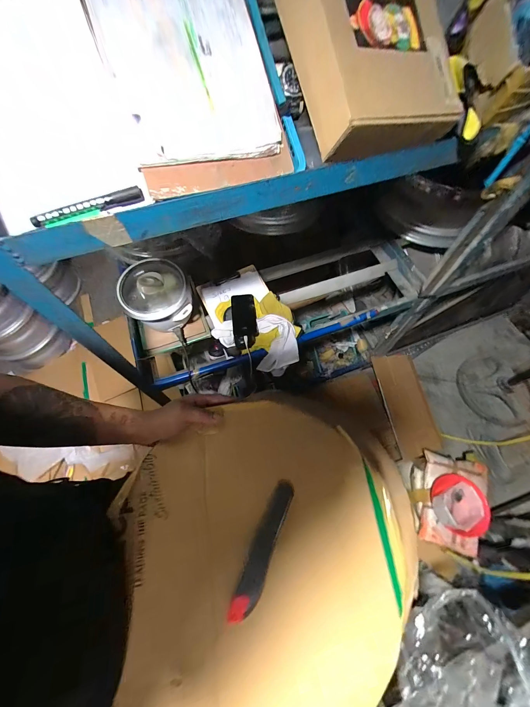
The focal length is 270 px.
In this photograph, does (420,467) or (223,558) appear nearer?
(223,558)

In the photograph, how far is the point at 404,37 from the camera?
1.246 feet

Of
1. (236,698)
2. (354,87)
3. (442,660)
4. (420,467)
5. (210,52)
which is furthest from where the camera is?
(420,467)

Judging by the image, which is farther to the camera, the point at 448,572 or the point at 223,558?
the point at 448,572

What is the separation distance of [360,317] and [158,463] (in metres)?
0.811

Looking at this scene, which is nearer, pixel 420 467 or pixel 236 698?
pixel 236 698

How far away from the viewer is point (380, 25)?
0.367 meters

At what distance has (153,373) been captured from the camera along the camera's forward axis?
910mm

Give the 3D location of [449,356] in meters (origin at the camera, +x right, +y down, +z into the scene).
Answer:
(1.181, 0.016, 1.759)

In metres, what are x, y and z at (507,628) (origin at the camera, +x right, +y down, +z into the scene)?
(0.546, 0.619, 0.619)

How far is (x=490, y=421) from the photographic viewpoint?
1.612 m

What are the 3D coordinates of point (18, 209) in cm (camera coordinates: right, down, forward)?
(-81.3, -47.3, 90.4)

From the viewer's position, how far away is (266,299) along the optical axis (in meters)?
0.962

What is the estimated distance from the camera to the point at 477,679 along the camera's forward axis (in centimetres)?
57.9

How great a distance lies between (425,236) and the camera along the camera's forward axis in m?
1.179

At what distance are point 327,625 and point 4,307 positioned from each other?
171.7 centimetres

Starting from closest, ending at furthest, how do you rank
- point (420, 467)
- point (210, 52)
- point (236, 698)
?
point (236, 698), point (210, 52), point (420, 467)

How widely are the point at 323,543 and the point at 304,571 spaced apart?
43 millimetres

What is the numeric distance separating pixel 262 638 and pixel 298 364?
4.036 feet

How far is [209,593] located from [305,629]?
126 millimetres

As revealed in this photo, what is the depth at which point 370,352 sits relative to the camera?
1.528 metres

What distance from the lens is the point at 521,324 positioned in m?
1.825

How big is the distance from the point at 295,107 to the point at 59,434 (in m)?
0.633
